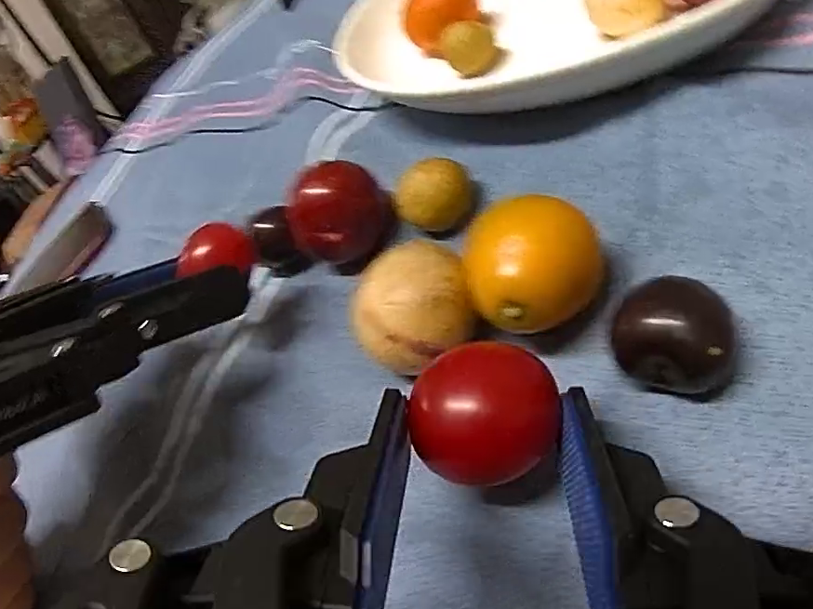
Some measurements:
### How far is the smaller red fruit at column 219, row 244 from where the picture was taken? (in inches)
7.0

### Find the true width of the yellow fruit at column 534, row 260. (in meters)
0.035

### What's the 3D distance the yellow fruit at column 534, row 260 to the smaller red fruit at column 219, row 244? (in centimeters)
10.9

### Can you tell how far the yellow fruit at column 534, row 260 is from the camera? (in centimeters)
14.0

